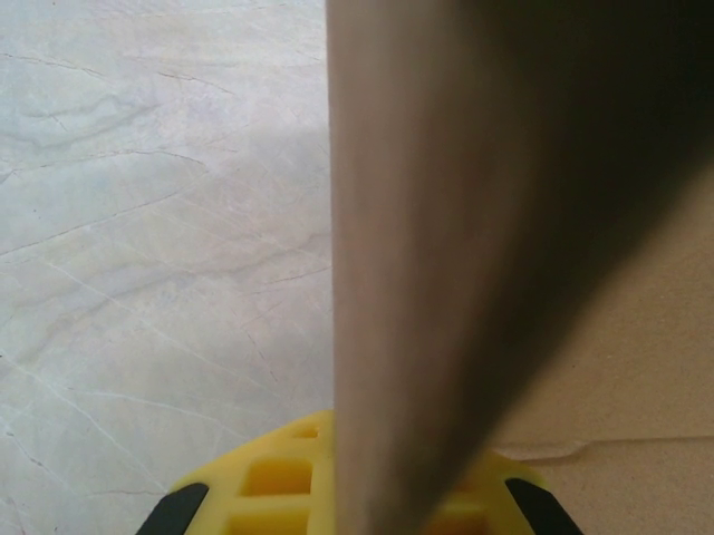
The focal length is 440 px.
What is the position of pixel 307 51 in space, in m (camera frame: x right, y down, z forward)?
(-0.026, -0.132, 0.265)

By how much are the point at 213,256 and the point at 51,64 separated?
0.184 metres

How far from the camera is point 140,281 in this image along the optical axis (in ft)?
0.603

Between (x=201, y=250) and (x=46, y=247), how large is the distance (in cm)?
7.0

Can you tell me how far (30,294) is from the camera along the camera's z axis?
7.13 inches

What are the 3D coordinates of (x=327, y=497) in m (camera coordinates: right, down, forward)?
(-0.003, 0.031, 0.059)

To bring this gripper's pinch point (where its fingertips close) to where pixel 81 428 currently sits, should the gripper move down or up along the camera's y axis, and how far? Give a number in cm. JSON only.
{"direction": "down", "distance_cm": 2.1}

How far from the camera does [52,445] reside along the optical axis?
15.0 centimetres

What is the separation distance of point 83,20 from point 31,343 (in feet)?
0.756

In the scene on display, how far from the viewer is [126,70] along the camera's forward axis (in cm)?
25.7

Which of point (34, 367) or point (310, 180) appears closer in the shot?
point (34, 367)

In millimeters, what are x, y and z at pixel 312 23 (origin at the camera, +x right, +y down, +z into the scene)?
(-24, -158, 281)

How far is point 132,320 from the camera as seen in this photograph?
0.573ft

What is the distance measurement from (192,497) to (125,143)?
0.708 ft

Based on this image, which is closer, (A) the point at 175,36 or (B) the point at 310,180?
(B) the point at 310,180

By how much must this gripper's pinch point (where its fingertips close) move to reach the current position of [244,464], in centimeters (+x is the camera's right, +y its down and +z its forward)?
(-1.7, -0.5, -2.5)

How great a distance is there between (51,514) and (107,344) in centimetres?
5.8

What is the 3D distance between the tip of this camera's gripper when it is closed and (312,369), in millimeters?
73

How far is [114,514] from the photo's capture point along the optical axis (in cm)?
14.0

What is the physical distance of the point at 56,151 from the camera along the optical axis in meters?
0.224

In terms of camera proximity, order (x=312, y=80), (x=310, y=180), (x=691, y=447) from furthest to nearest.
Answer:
(x=312, y=80), (x=310, y=180), (x=691, y=447)

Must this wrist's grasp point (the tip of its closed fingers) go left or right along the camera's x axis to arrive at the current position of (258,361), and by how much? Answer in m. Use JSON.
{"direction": "left", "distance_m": 0.036}

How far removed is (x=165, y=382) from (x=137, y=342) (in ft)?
0.070

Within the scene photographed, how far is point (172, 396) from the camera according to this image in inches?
6.26

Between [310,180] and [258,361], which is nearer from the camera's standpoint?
[258,361]

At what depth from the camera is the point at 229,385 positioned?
0.529 feet

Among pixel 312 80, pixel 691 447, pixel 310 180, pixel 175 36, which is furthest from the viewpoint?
pixel 175 36
